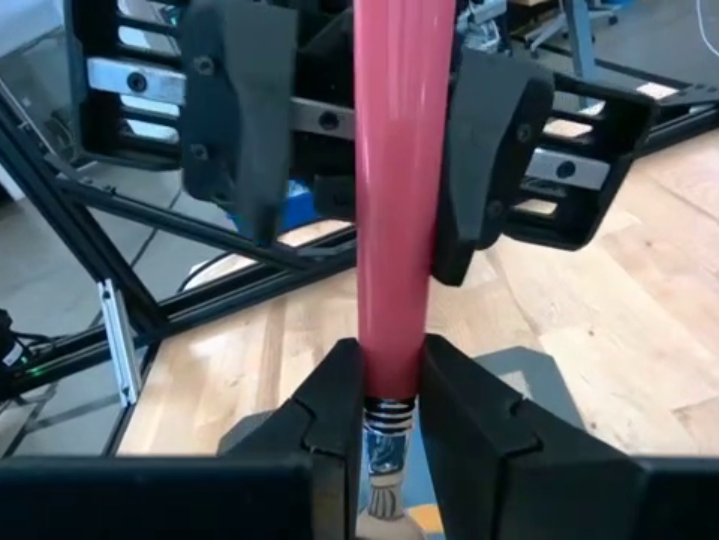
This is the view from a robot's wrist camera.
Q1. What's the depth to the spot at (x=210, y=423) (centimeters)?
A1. The spot at (x=210, y=423) sits about 46.3 cm away.

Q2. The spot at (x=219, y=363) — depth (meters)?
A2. Looks like 0.541 m.

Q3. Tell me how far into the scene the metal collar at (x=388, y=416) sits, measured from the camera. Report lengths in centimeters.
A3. 10.0 cm or so.

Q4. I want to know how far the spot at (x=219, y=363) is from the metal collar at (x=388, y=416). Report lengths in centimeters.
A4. Around 47.6 cm.

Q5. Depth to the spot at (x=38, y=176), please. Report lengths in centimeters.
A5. 50.6 cm or so.

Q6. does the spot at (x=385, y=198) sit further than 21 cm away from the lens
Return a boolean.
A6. false

